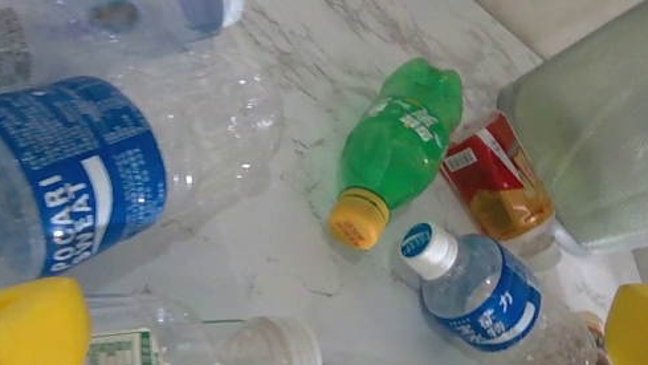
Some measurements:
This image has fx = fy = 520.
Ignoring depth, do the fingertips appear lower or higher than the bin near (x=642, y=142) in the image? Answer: In the image, the fingertips appear lower than the bin near (x=642, y=142).
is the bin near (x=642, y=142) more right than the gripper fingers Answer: Yep
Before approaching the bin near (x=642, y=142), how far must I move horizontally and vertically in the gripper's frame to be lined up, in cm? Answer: To line the gripper up with the bin near (x=642, y=142) in its own frame, it should move 24.8 centimetres to the right and 14.0 centimetres down.
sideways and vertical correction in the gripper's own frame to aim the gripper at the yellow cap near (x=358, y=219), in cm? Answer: Go 0.5 centimetres to the right and 9.9 centimetres down.
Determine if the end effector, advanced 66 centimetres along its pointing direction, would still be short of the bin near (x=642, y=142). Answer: Nope
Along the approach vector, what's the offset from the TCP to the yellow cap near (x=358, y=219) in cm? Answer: 15.6 centimetres more.
